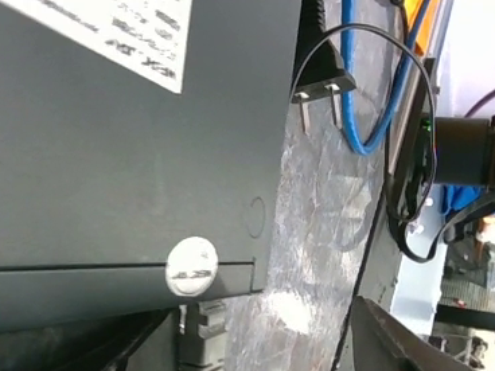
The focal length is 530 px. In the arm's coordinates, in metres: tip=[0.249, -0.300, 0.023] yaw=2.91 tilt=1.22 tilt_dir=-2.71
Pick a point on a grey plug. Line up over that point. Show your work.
Grey plug: at (201, 354)
Spot straight below the gripper: (258, 307)
Gap right in the picture ≈ -0.018 m
Gap up in the picture ≈ -0.008 m
Picture right, in the arm's axes = (cos(yaw), sin(yaw)) = (cos(2.91), sin(2.91)) = (-0.973, 0.230)
Picture up, in the arm's axes = (-sin(yaw), cos(yaw)) = (-0.230, -0.973)
Move = gap right × picture right + gap up × picture up = -0.018 × (-0.973, 0.230) + (-0.008) × (-0.230, -0.973) = (0.019, 0.004) m
New position = tip + move = (0.249, -0.300) + (0.019, 0.004) = (0.268, -0.296) m
Distance to move = √(0.019² + 0.004²) = 0.019 m
Lined up before moving (within 0.02 m)? 0.019 < 0.02, so yes
